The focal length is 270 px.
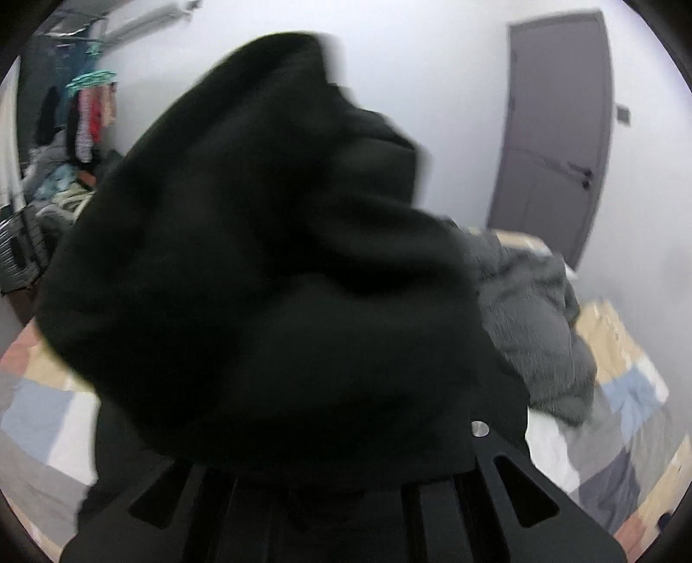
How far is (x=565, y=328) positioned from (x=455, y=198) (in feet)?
5.381

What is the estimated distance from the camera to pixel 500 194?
1.627m

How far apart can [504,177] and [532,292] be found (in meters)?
1.636

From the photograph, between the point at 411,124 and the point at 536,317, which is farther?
the point at 411,124

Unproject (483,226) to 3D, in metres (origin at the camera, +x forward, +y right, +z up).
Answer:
(1.887, 1.133, 0.471)

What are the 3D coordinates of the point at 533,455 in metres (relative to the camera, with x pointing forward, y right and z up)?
(0.233, 0.259, -0.230)

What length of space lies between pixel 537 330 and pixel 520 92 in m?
1.806

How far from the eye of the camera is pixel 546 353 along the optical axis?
1.010 ft

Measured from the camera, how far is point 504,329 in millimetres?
365

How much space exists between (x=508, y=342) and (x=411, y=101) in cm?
158.9

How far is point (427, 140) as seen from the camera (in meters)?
1.487

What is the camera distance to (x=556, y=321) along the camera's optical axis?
335mm

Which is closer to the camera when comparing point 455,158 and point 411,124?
point 411,124

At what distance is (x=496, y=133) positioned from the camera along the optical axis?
144.9 centimetres

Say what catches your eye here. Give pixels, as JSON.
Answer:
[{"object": "bunched sleeve", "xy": [268, 260]}]

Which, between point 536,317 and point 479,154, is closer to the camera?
point 536,317

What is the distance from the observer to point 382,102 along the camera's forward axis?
1.332 metres

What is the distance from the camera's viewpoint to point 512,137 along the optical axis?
1.356 meters
